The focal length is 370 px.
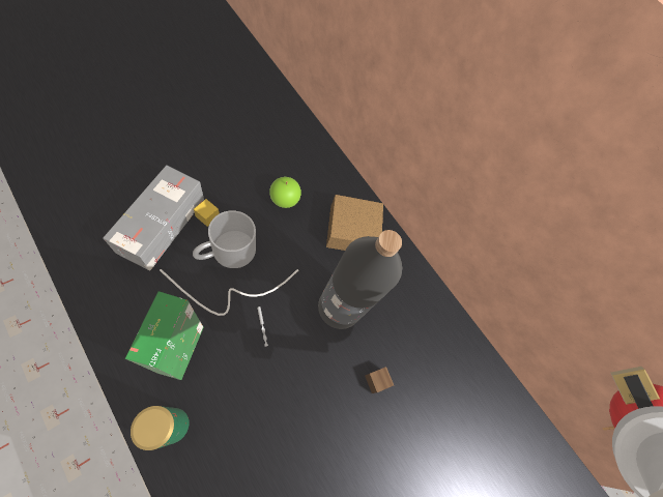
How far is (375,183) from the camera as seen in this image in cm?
112.1

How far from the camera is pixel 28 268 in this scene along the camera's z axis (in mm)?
1361

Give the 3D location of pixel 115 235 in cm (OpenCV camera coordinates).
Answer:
(-37.5, -2.2, 65.0)

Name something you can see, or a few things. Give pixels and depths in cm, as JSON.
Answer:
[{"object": "box", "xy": [155, 217], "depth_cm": 67.7}, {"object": "can", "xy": [159, 427], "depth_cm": 49.1}, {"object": "bottle", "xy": [361, 279], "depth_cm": 50.7}]

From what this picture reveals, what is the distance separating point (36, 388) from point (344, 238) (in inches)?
46.84

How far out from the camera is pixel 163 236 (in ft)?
2.255

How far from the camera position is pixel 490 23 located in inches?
24.26

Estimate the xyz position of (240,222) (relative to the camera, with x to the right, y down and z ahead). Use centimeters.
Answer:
(-17.6, -5.1, 72.7)

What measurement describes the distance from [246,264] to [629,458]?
2.025 ft

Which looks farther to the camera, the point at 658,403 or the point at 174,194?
the point at 174,194

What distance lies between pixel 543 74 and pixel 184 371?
0.759 m

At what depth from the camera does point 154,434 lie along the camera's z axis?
48.7 centimetres

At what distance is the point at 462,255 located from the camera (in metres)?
0.944

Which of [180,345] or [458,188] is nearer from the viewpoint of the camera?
[180,345]

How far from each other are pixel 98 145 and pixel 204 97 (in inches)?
10.12

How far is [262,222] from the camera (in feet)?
2.586

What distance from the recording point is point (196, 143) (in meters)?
0.837

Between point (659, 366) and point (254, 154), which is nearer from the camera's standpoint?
point (659, 366)
